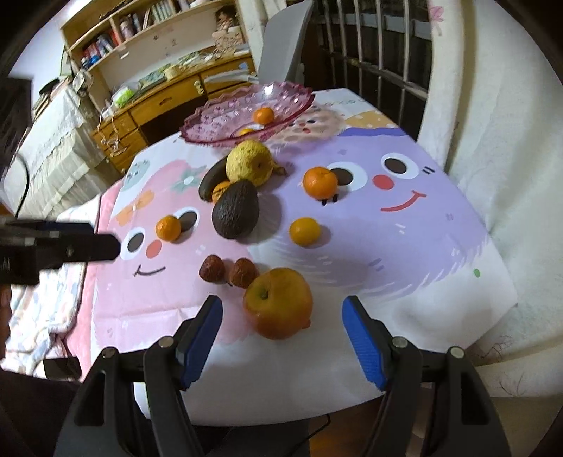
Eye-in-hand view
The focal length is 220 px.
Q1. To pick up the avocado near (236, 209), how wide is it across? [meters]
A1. 0.058 m.

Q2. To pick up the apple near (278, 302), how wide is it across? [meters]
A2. 0.059 m.

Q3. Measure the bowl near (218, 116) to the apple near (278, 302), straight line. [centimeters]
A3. 45.2 cm.

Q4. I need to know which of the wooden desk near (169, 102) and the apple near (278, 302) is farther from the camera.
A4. The wooden desk.

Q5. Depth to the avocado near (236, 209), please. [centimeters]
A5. 23.9 cm.

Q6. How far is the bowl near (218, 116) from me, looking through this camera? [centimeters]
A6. 42.6 cm.

